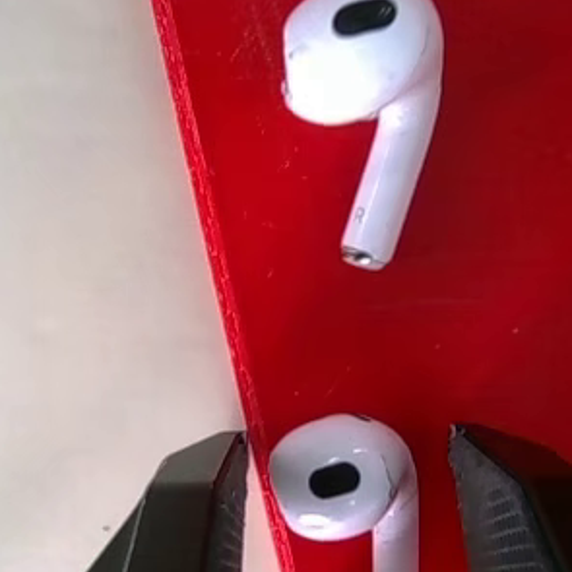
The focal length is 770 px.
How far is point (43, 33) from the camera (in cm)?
9.5
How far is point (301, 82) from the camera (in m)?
0.084
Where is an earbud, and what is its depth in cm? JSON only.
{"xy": [365, 39], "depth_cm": 7.8}
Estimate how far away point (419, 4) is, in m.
0.079
